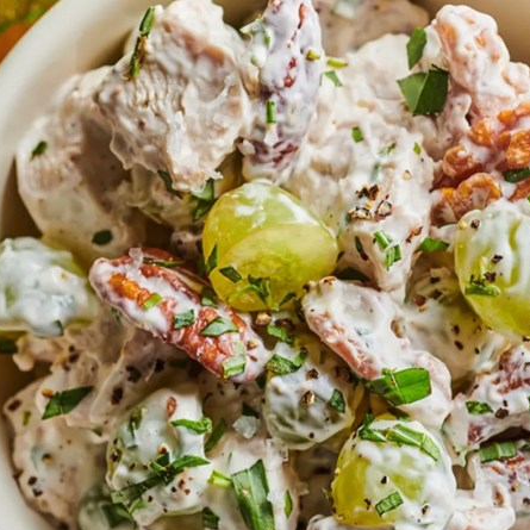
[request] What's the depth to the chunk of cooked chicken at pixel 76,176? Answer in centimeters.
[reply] 29.9 centimeters.
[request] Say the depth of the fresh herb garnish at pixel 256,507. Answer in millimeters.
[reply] 283 millimeters.
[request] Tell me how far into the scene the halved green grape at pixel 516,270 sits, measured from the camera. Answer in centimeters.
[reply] 27.4 centimeters.
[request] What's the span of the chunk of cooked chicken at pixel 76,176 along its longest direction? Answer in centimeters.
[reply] 2.9 centimeters.
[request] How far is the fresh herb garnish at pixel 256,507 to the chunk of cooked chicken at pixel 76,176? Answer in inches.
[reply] 2.5 inches.
